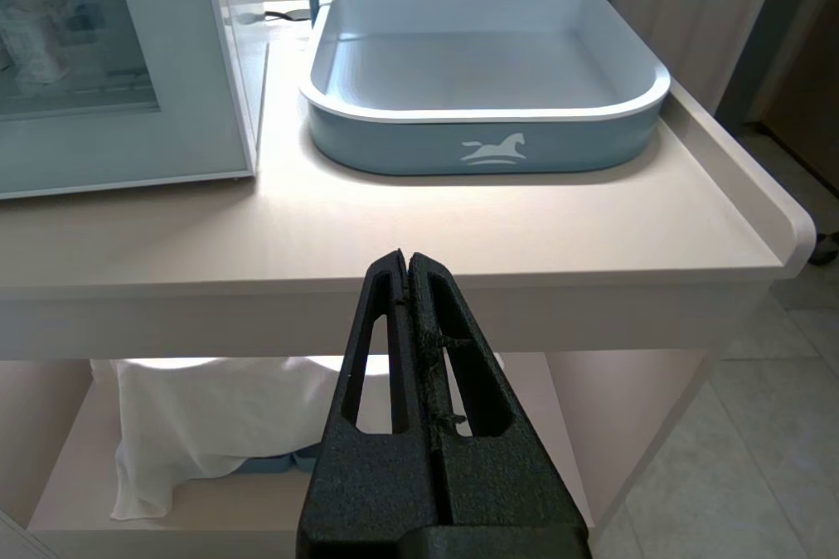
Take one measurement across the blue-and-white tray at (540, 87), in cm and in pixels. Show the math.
True size ≈ 32.4 cm
Edges: (300, 87), (670, 87)
Size in pixels = 670 − 300 = 370 px
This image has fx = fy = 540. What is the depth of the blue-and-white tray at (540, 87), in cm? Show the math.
Distance from the camera = focal length × true size ÷ size in pixels = 540 × 32.4 ÷ 370 = 47.3 cm
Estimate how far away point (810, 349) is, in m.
1.385
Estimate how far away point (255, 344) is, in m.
0.454
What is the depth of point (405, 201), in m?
0.461
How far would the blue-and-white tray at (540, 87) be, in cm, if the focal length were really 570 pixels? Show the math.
Distance from the camera = focal length × true size ÷ size in pixels = 570 × 32.4 ÷ 370 = 49.9 cm
